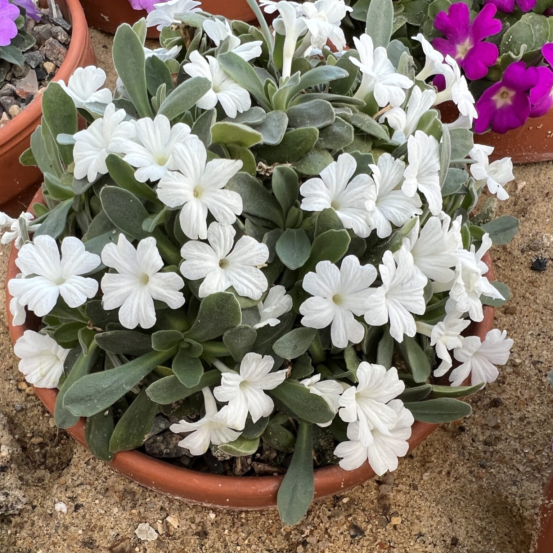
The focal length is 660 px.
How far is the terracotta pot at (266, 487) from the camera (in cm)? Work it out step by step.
Edges: (4, 270), (490, 328)
True span ≈ 14.5 cm
Apparent span = √((490 - 4)² + (328 - 270)²) = 489 px
Depth = focal length × true span / apparent span = 660 × 14.5 / 489 = 19.6 cm
